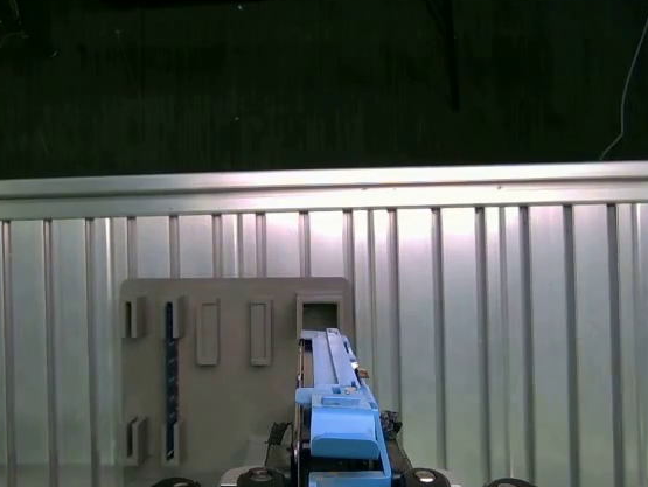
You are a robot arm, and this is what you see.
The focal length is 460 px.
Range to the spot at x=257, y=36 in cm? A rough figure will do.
Around 121 cm.
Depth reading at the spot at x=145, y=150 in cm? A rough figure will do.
Around 120 cm.
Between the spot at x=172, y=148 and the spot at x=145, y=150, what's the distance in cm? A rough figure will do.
Around 7 cm.
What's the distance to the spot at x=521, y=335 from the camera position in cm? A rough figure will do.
Around 42 cm.
